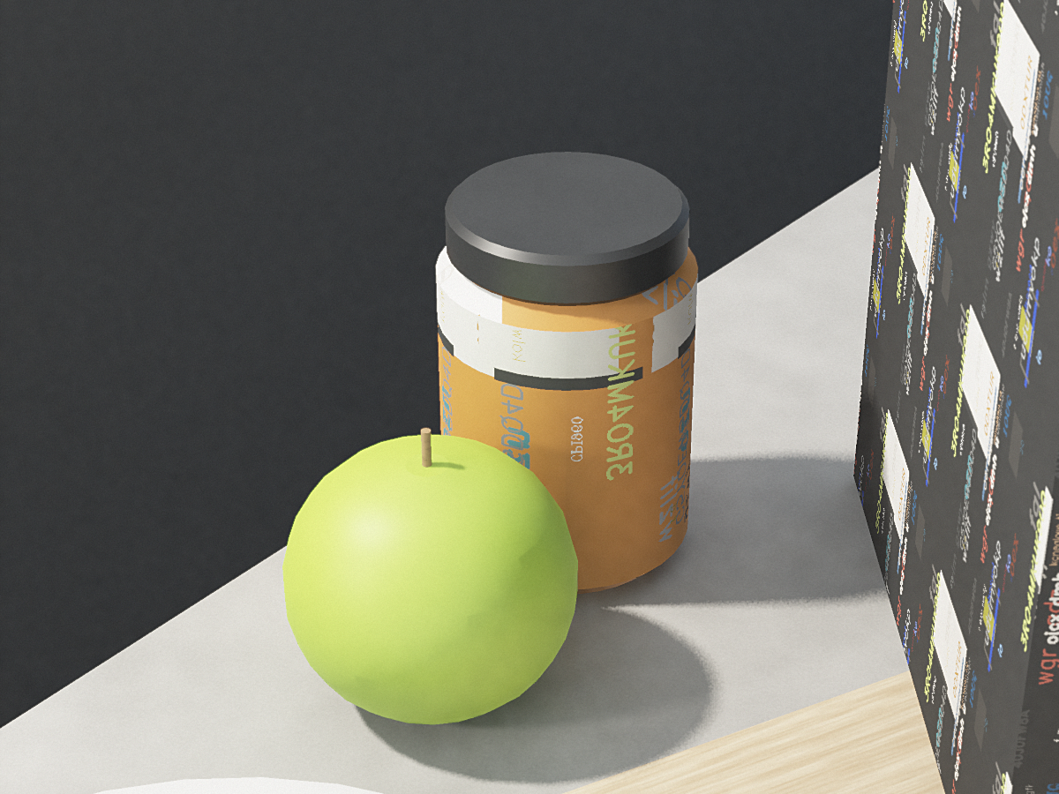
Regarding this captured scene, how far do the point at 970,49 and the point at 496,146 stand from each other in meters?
0.572

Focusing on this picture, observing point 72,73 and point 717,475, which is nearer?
point 717,475

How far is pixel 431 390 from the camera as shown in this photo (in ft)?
3.617

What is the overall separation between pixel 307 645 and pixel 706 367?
223 millimetres

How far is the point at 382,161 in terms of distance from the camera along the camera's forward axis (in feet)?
3.328

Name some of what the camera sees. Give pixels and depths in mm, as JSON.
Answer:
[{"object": "jar", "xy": [576, 345], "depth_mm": 591}]

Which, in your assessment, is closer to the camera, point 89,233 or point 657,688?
point 657,688

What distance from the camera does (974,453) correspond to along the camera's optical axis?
0.525 m

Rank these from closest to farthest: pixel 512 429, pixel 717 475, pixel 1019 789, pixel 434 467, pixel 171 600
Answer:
pixel 1019 789 < pixel 434 467 < pixel 512 429 < pixel 717 475 < pixel 171 600

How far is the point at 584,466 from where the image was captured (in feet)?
2.003

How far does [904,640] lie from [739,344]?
0.558ft

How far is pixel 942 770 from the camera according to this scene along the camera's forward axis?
0.568 m

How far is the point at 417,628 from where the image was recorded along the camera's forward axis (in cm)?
55.1

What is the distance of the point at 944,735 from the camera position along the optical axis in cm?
56.5

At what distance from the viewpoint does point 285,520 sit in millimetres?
1047

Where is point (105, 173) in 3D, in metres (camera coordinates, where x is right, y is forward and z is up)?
(-0.166, 0.883, 0.088)

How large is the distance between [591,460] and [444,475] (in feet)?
0.193

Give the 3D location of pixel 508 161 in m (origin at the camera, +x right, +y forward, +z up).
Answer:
(-0.006, 0.629, 0.066)
